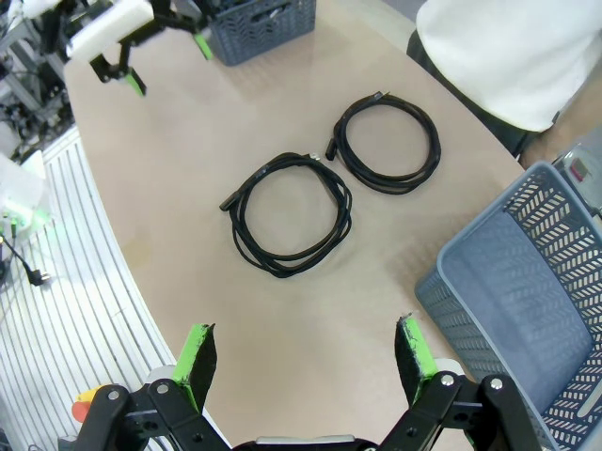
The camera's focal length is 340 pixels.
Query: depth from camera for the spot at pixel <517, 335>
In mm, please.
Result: Roughly 388mm from the viewpoint.
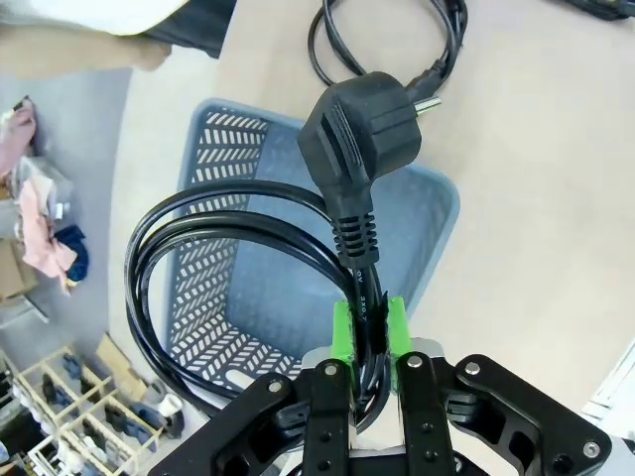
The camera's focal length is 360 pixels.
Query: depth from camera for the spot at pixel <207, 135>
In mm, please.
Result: Roughly 301mm from the viewpoint.
